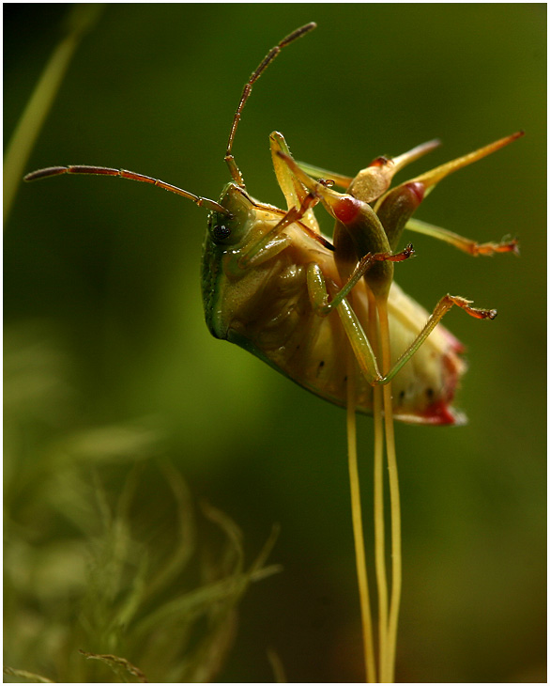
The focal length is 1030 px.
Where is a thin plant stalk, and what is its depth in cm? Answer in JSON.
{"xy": [377, 495], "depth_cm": 3.5}
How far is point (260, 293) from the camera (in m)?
0.037
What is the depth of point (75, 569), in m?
0.049
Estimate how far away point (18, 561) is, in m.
0.047
